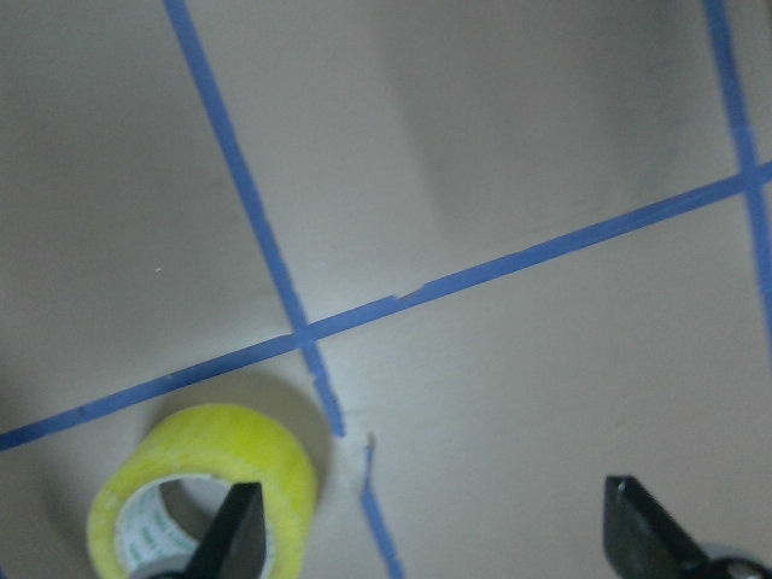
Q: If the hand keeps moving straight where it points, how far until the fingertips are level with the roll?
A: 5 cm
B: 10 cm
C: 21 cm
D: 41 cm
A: B
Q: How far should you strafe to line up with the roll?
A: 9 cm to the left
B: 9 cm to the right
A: A
